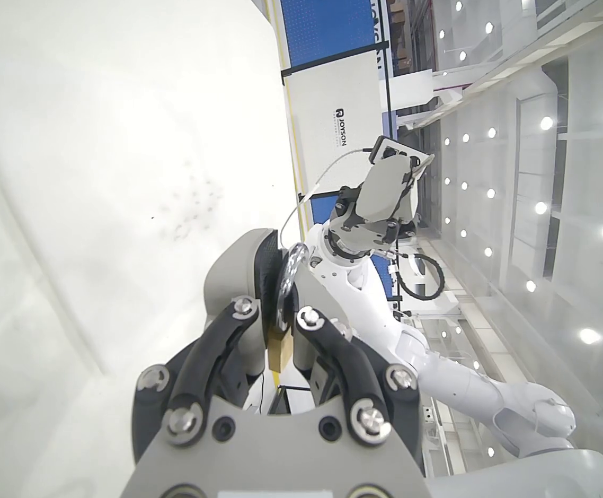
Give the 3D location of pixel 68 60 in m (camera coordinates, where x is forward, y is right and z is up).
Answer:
(0.139, -0.146, 0.120)

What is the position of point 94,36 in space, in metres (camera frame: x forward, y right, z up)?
(0.155, -0.143, 0.148)

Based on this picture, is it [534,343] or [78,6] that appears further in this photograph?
[534,343]

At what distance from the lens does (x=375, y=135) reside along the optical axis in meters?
2.87

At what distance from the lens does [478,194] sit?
660.2 centimetres

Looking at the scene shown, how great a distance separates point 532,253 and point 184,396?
7170mm

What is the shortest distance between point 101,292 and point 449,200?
8651 mm

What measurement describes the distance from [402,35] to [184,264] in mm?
8999

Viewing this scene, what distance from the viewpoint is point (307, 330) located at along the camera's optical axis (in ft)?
0.28

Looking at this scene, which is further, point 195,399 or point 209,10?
point 209,10

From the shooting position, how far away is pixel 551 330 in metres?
4.67

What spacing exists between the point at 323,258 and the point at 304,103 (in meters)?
3.06

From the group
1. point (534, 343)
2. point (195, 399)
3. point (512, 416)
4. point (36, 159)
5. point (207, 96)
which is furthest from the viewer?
point (534, 343)

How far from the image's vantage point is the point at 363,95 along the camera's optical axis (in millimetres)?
2752

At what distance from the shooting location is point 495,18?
531.1 cm

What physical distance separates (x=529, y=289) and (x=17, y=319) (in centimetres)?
713.2

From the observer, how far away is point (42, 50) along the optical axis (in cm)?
12.4

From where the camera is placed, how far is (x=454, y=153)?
7.26 metres

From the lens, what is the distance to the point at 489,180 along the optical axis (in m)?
6.27

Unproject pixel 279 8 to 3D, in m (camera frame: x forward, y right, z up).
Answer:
(2.624, -0.229, 2.575)

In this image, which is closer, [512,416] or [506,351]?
[512,416]

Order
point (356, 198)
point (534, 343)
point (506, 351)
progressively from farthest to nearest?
point (506, 351), point (534, 343), point (356, 198)

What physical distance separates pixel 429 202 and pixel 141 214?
903.9 centimetres
